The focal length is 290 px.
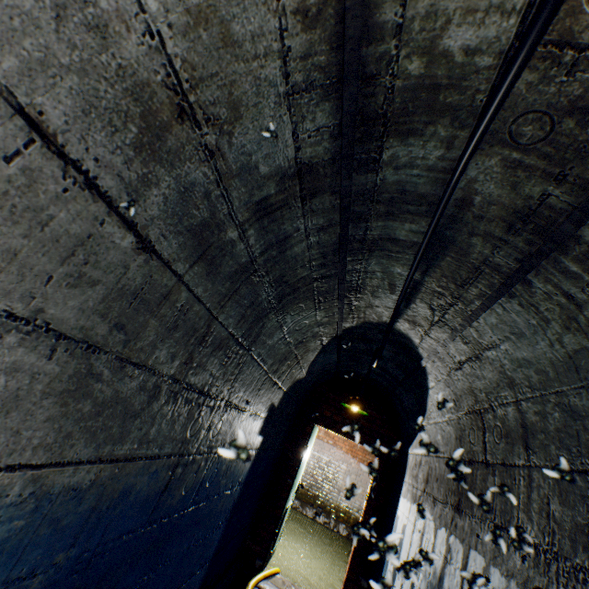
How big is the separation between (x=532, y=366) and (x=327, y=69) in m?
1.66

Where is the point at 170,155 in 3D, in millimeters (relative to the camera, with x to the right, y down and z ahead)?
(-352, -397, 838)

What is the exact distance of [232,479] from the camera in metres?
2.61

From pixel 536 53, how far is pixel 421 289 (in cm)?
134

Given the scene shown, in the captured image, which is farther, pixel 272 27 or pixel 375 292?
pixel 375 292

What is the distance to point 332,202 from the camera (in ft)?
4.58

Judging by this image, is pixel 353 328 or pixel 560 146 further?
pixel 353 328

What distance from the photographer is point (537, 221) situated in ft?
3.75

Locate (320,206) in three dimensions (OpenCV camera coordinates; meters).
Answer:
(0.12, -0.42, 1.40)

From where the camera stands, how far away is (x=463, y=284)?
169cm

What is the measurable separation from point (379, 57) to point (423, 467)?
145 inches

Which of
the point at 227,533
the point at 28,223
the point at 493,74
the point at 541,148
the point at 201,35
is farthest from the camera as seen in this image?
the point at 227,533

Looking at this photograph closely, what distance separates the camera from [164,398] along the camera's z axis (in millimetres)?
1274

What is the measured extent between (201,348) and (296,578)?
6639mm

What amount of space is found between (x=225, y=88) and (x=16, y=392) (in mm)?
947

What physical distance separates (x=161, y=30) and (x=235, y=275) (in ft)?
2.97

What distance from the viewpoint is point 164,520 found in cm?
163

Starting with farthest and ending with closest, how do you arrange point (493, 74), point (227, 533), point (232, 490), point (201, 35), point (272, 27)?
point (227, 533)
point (232, 490)
point (493, 74)
point (272, 27)
point (201, 35)

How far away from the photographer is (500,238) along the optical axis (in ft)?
4.30

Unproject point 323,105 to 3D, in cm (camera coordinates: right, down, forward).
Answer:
(10, -63, 99)

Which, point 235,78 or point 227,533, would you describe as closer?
point 235,78

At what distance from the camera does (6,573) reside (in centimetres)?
83

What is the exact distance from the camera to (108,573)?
1.29m
